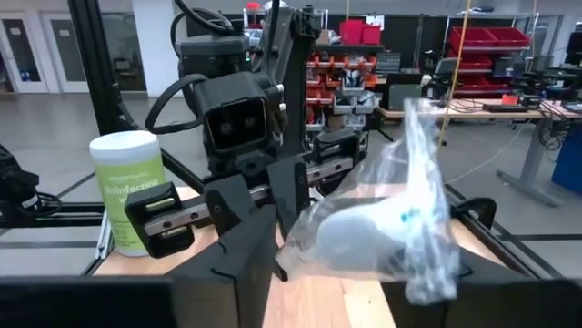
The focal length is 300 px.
Operator: camera-to-spot at pixel column 500, row 210 minus camera-to-spot at pixel column 492, row 245? No need to be exact. Answer in a sentence.
Robot: I'd say 68 inches.
Operator: Depth estimate for the spot at pixel column 549, row 35, please. No need to be exact. Tell me briefly.
Robot: Roughly 176 inches.
Operator: Between the spot at pixel column 419, row 20 and the spot at pixel column 174, row 194, which is at greater depth? Answer in a sentence.
Robot: The spot at pixel column 419, row 20 is deeper.
Operator: please estimate depth for the spot at pixel column 106, row 117
No need to be exact. Tell me briefly.
Robot: 21 inches.
Operator: Find the depth of the spot at pixel column 229, row 25. No need to be exact. Tell me briefly.
Robot: Close to 11 inches.
Operator: Kindly provide the distance between the spot at pixel column 492, row 245 and the spot at pixel column 419, row 20. No need to be exact. Answer in a sentence.
Robot: I get 187 inches.
